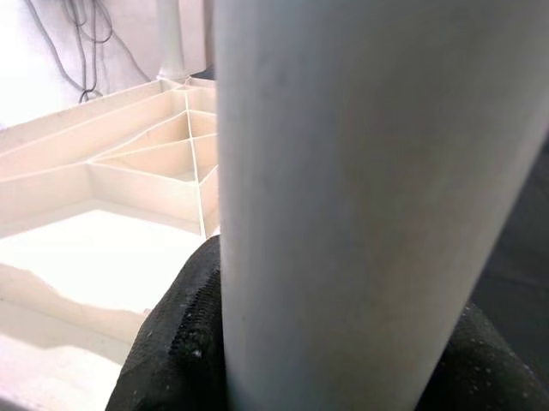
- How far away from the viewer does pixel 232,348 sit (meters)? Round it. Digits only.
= 0.06
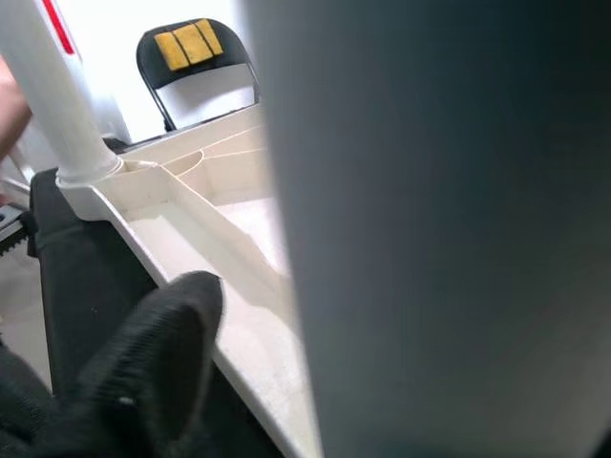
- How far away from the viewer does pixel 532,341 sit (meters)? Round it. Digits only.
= 0.07
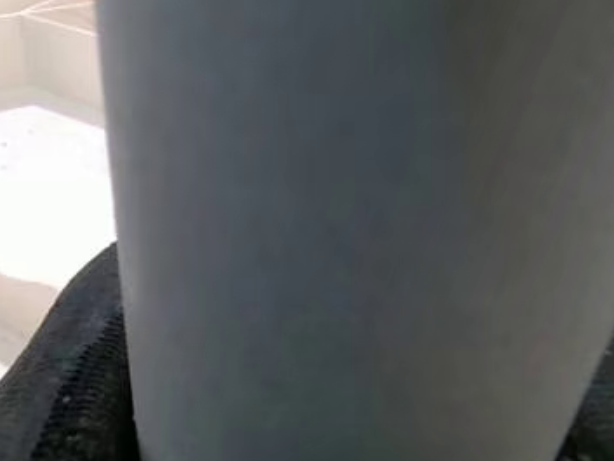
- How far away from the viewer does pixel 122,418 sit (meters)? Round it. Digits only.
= 0.06
